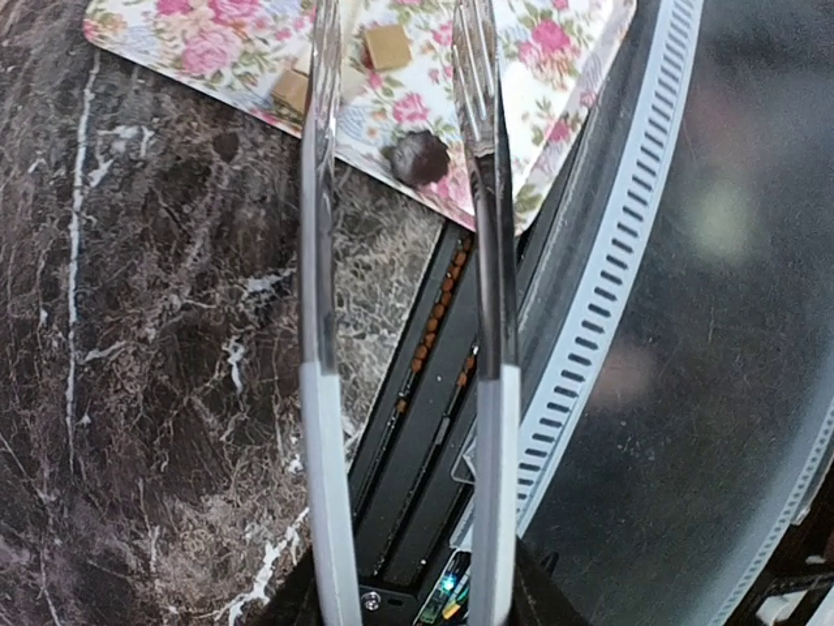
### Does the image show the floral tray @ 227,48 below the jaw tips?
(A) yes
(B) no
B

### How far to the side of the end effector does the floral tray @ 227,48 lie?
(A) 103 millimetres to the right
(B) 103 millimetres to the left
B

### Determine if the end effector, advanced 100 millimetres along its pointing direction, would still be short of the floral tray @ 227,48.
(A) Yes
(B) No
A

